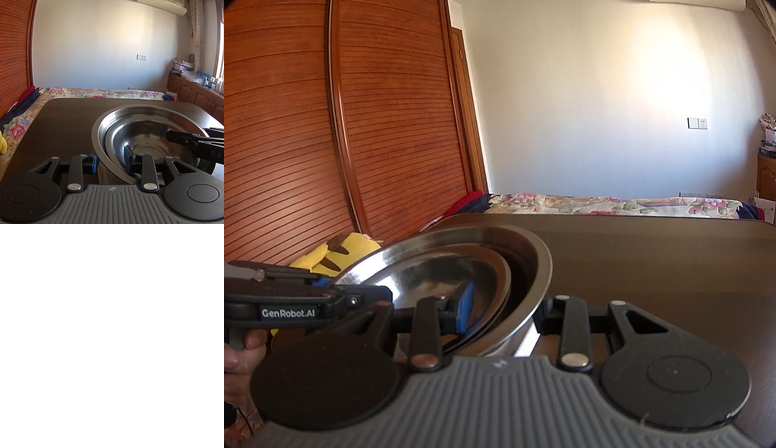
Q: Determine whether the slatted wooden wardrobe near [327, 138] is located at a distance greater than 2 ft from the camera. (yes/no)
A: Yes
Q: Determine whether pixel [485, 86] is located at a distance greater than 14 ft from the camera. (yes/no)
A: No
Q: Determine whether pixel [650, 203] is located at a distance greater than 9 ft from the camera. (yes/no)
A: No
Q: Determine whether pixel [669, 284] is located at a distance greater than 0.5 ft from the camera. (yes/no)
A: Yes
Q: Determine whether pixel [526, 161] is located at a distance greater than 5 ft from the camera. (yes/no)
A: Yes
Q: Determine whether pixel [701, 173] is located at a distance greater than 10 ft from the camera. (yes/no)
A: No
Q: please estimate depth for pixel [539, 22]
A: 5.5 ft
